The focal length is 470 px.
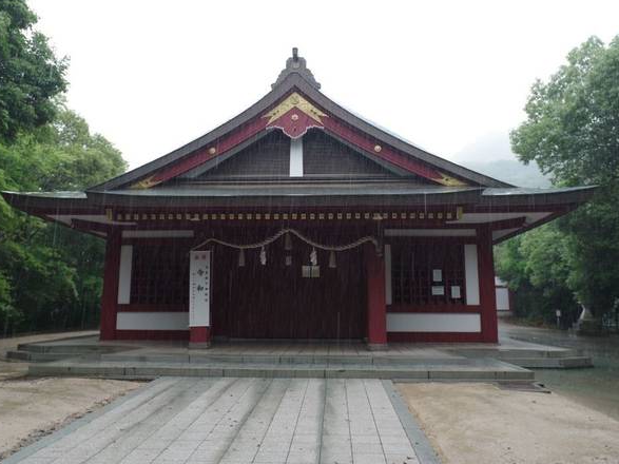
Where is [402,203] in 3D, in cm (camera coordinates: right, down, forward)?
(183, -58, 931)

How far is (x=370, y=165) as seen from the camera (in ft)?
38.6

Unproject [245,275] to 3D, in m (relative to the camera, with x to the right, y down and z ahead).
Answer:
(-1.64, 1.11, 11.99)

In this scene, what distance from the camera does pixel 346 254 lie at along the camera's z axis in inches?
470

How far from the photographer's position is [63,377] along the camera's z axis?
8337 mm

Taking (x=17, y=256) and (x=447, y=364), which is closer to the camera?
(x=447, y=364)

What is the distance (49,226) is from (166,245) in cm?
1106

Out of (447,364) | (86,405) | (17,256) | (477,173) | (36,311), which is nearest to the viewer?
(86,405)

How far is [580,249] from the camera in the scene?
18.6 m

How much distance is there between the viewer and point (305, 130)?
37.6 feet

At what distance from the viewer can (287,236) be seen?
10143 millimetres

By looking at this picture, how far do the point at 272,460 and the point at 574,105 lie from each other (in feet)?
57.5

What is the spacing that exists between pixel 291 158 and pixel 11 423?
802cm

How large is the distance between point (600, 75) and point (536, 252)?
1051 cm

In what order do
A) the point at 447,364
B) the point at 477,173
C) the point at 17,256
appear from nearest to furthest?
the point at 447,364 < the point at 477,173 < the point at 17,256

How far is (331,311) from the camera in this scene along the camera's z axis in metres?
12.0

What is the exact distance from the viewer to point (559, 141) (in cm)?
1786

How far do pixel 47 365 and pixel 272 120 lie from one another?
7.07m

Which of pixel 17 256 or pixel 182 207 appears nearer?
pixel 182 207

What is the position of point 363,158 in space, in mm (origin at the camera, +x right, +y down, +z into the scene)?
(1350, -1850, 11799)

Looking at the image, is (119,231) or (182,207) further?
(119,231)

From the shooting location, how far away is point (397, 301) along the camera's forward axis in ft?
38.3

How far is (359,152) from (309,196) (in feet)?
9.59
